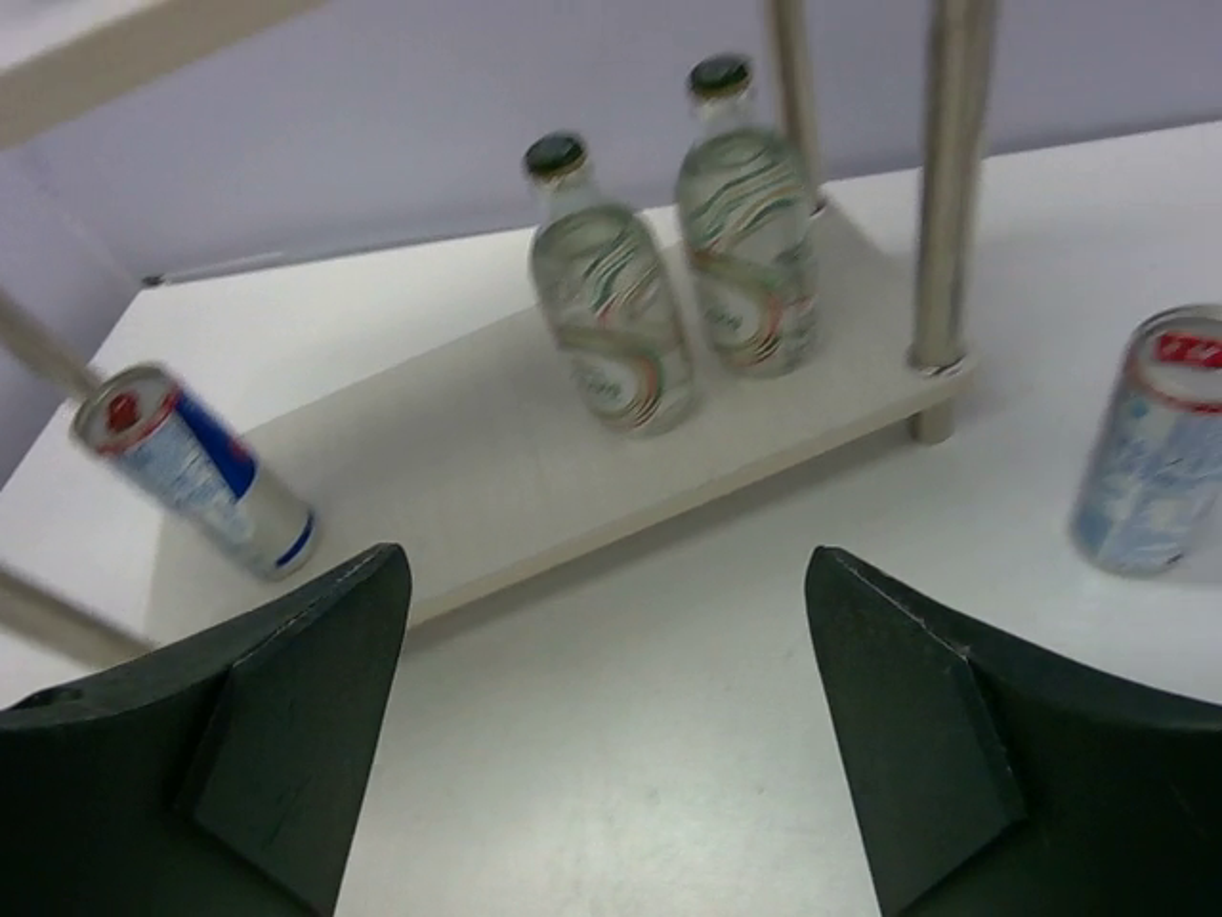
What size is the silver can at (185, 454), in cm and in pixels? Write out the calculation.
Physical size ≈ 13.4 cm
Edge pixels: (99, 388), (310, 549)
Size in pixels = √((310 − 99)² + (549 − 388)²) = 265 px
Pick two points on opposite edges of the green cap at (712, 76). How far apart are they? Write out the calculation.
Physical size ≈ 2.5 cm
Edge pixels: (689, 79), (750, 72)
Size in pixels = √((750 − 689)² + (79 − 72)²) = 61 px
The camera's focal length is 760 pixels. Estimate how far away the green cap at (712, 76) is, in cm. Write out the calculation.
Depth = focal length × physical size ÷ size in pixels = 760 × 2.5 ÷ 61 = 31.1 cm
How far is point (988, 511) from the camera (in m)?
0.399
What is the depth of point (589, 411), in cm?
43.1
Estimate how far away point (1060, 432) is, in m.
0.413
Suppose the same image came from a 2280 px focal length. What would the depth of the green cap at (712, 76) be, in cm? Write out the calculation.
Depth = focal length × physical size ÷ size in pixels = 2280 × 2.5 ÷ 61 = 93.4 cm
